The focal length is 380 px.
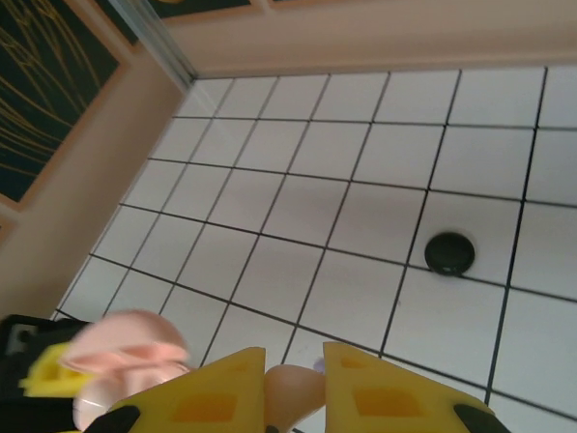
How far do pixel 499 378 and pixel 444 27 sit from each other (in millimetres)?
446

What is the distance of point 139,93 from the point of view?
754 millimetres

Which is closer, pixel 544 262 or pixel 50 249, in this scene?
pixel 544 262

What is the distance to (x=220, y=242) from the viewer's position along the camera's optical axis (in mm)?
544

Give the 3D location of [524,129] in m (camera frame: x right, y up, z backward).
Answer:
(0.279, 0.103, -0.452)

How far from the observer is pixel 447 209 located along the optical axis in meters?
0.438

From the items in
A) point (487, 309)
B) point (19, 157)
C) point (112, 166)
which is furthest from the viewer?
point (112, 166)

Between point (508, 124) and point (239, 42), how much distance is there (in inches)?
18.74

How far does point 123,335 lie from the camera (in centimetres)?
12.8

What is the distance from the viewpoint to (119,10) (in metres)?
0.689

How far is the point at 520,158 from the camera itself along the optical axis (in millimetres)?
435

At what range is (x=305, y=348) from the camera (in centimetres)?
41.9

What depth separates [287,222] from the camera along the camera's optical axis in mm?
515

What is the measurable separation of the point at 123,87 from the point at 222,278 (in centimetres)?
45.2

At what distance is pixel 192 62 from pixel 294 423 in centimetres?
83.3

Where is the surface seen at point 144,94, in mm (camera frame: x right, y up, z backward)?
(-288, 244, -762)

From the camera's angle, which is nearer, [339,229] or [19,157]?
[339,229]

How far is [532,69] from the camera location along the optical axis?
488 mm

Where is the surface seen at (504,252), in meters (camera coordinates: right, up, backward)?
(0.221, -0.037, -0.390)

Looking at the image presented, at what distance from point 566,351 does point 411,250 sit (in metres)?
0.165

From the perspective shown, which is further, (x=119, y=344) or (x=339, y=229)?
(x=339, y=229)

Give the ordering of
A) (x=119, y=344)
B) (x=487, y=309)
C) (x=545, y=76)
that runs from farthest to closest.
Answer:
(x=545, y=76) → (x=487, y=309) → (x=119, y=344)

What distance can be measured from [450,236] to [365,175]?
146mm
